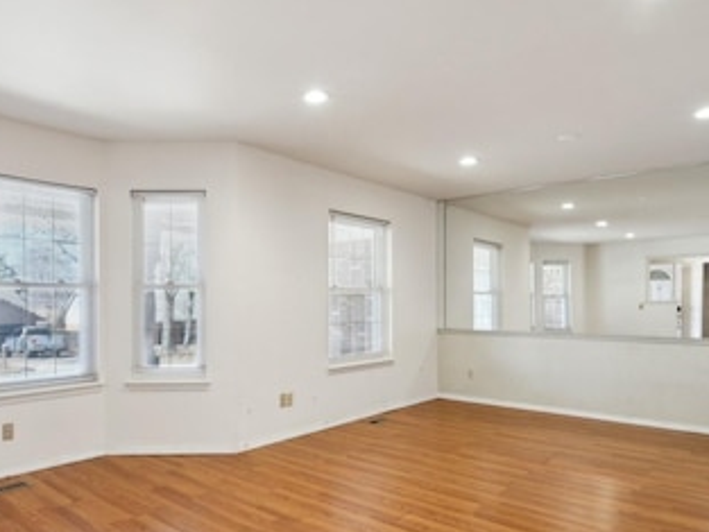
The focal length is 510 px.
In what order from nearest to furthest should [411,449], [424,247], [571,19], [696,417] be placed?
1. [571,19]
2. [411,449]
3. [696,417]
4. [424,247]

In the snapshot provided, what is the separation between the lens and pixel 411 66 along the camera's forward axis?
302cm

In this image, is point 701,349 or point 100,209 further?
point 701,349

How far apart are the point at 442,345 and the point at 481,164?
2681 millimetres

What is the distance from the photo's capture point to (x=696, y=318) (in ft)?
23.7

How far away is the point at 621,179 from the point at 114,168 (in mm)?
5001

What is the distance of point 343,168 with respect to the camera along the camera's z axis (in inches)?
206

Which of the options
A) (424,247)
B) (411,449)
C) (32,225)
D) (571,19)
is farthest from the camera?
(424,247)

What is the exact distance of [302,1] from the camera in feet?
7.56

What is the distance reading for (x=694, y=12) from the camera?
2651 millimetres

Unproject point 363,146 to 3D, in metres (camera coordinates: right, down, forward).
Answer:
(0.01, -0.99, 4.50)

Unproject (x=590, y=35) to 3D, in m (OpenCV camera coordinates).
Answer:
(1.08, -1.10, 2.79)

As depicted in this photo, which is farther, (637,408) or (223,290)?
(637,408)

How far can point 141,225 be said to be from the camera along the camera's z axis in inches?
160

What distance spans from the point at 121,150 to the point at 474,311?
4909 mm

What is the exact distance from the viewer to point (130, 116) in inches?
138

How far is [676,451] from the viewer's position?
4731 millimetres

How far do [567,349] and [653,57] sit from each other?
3820 mm

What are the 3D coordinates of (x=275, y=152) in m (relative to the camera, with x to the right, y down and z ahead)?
(-0.76, -0.99, 4.58)

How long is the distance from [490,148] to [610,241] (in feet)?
15.1

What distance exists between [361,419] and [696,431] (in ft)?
10.4

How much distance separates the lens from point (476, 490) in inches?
138

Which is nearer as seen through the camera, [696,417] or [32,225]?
[32,225]
